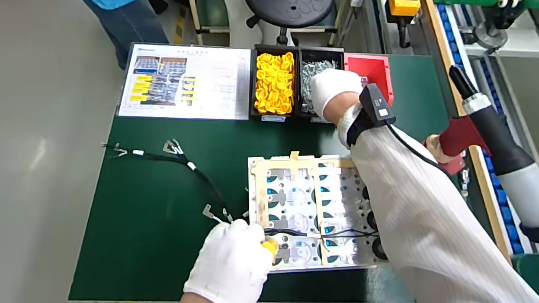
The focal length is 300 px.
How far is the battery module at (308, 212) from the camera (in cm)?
47.2
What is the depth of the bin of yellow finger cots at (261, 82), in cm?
70.0
